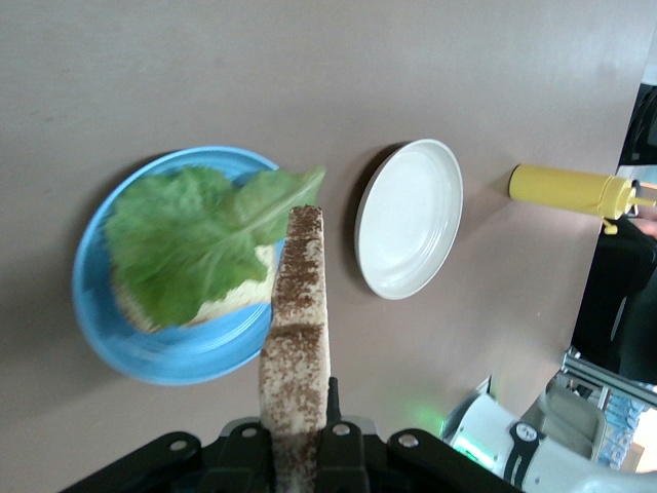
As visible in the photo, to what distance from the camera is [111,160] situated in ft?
0.908

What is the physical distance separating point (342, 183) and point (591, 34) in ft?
2.218

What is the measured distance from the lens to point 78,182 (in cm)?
26.7

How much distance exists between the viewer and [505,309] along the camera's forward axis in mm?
846

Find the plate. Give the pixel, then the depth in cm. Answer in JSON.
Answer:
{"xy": [165, 359], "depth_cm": 33.0}

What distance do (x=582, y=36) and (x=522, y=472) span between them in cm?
80.6

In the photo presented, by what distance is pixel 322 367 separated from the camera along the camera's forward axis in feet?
0.386

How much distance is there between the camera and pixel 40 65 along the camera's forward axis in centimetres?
23.7

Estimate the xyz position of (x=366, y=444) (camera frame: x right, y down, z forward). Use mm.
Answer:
(11, 58, 118)

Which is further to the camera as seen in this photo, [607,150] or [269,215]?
[607,150]

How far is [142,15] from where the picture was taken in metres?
0.264

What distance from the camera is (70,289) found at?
0.282m

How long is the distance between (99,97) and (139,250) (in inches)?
4.15

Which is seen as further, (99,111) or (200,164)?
(200,164)

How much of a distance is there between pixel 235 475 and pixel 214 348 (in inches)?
11.33

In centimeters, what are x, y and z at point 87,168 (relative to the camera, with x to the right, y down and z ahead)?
(-16.6, -5.6, 26.8)

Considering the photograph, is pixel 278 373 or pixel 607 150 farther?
pixel 607 150

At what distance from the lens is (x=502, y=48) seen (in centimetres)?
56.1

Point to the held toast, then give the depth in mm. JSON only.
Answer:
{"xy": [299, 329], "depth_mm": 125}
